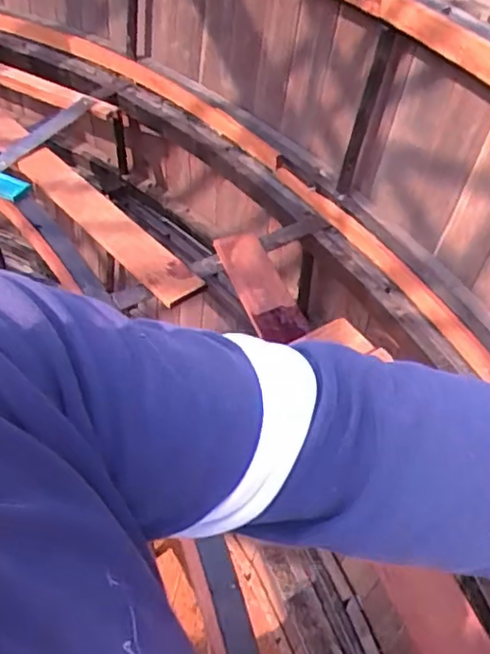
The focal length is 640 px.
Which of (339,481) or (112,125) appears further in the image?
(112,125)

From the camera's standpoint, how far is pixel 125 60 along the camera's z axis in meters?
1.31

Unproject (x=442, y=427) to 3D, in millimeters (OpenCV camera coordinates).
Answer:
(98, 50, 321)

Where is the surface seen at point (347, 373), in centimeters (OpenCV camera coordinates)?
(5.3, 2.4, 33.0)

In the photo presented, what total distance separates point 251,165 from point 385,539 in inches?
34.45

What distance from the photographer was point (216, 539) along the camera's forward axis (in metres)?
0.63

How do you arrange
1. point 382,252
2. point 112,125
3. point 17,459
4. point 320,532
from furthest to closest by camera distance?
1. point 112,125
2. point 382,252
3. point 320,532
4. point 17,459

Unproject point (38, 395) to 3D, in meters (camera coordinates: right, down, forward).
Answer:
(-0.085, 0.028, 0.262)

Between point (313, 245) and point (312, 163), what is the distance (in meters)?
0.15

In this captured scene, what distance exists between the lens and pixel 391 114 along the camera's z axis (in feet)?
2.94

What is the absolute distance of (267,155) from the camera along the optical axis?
3.617 ft

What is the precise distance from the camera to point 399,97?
2.861 ft

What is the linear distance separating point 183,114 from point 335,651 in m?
1.00

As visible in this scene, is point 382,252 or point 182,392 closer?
point 182,392

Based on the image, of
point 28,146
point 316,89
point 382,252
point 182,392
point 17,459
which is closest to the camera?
point 17,459

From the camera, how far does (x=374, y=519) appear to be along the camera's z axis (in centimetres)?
33.0

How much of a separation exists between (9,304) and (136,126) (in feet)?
3.91

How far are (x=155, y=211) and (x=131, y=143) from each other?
16.3 centimetres

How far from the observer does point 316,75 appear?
1.02m

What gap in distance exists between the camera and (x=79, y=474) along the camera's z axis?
0.904 ft

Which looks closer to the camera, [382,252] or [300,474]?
[300,474]

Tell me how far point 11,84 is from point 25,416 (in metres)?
1.23

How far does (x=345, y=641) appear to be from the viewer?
108.7 centimetres
